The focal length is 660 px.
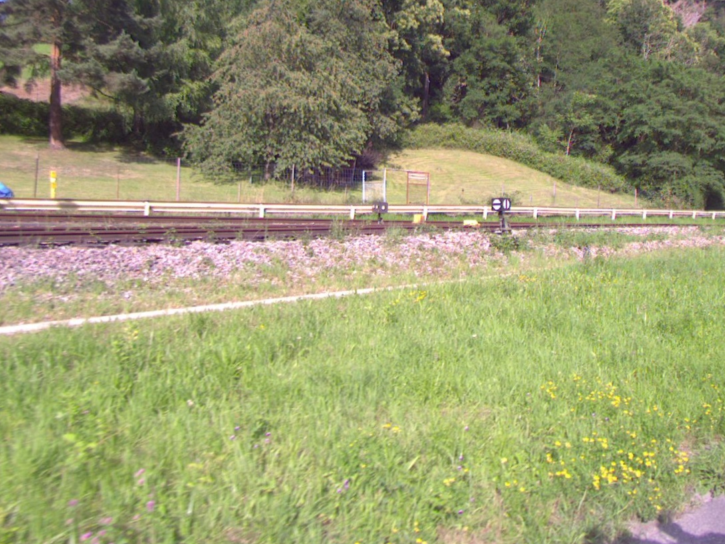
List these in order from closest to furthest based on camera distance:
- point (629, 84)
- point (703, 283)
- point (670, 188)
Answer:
1. point (703, 283)
2. point (670, 188)
3. point (629, 84)

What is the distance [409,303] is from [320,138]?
31.0m

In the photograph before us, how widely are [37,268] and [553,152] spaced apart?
62.3 metres

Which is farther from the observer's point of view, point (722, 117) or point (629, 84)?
point (629, 84)

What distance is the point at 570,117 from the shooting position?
62.6m

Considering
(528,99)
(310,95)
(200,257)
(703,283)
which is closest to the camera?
(200,257)

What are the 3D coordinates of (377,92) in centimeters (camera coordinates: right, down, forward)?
(111, -1253, 4730)

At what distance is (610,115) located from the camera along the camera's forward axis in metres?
63.5

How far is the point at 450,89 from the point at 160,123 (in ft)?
110

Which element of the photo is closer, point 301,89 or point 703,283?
point 703,283

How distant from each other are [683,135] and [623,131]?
5.66m

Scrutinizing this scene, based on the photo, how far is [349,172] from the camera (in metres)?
43.2

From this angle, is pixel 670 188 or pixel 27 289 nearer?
pixel 27 289

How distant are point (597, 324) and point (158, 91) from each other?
3854 centimetres

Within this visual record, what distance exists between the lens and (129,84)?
3448cm

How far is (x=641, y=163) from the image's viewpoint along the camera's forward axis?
61489mm

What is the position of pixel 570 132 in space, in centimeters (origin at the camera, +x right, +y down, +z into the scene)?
(2020, -1302, 6291)

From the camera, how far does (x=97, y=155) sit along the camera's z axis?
39.2 meters

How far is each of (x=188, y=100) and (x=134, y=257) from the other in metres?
37.3

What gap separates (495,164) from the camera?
193 feet

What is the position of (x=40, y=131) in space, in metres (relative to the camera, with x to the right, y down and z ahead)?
(-19.83, -8.38, 41.13)

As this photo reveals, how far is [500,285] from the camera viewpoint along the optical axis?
913 centimetres

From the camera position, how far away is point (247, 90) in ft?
117
